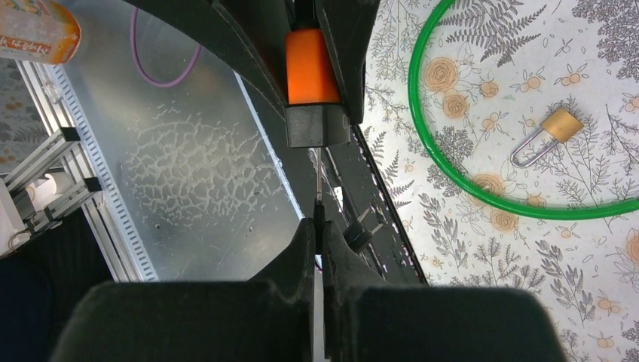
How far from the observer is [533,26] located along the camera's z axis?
34.4 cm

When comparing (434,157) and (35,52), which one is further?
(35,52)

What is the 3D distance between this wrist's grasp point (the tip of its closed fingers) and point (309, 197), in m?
0.321

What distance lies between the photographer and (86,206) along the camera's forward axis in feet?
2.151

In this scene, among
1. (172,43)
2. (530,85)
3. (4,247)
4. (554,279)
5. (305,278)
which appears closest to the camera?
(305,278)

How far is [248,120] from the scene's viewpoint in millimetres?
485

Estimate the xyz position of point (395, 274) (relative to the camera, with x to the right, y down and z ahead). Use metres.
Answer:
(0.099, 0.122, 0.446)

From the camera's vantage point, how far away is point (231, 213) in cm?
52.6

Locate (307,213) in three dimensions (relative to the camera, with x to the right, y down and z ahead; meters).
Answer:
(-0.023, 0.042, 0.475)

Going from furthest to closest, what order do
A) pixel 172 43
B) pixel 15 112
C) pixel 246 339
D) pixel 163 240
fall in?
1. pixel 15 112
2. pixel 163 240
3. pixel 172 43
4. pixel 246 339

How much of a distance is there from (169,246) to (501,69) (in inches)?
22.95

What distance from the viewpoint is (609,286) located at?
359mm

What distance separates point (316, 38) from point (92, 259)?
785 mm

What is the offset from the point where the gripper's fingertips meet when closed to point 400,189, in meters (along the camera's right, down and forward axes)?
(0.102, -0.012, 0.276)

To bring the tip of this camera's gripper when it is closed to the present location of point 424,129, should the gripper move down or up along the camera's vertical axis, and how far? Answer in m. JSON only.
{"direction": "up", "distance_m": 0.085}

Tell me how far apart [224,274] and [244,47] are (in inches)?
20.29

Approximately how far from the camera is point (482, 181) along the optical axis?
38.8 cm

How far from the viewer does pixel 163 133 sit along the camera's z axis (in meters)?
0.551

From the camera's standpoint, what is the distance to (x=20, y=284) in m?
0.718

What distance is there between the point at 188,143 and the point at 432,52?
1.283ft

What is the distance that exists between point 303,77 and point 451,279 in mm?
385

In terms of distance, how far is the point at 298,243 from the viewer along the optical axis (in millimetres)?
110

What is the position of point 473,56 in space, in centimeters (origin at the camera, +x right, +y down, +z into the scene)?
(17.2, -14.6, 36.9)

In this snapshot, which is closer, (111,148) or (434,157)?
(434,157)

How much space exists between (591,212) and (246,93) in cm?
45.3

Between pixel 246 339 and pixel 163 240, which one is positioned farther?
pixel 163 240

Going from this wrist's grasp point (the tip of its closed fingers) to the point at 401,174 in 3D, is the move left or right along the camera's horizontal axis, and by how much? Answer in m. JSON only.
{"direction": "right", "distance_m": 0.102}
